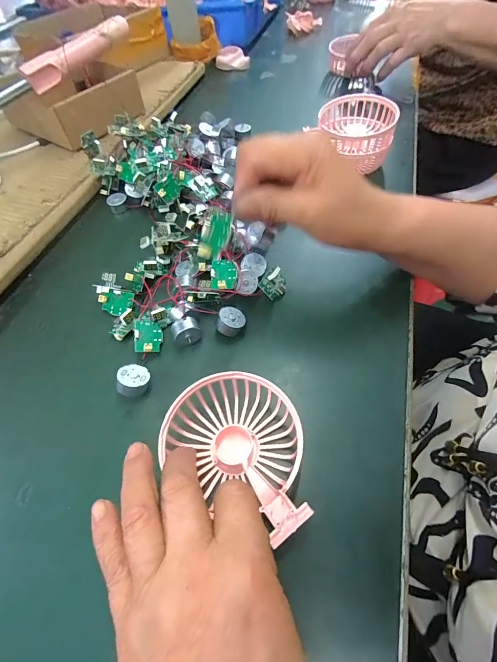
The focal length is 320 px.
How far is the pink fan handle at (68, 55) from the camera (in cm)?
44.2
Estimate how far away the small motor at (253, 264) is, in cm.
31.2
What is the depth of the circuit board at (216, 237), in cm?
21.1
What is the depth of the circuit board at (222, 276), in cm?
28.4
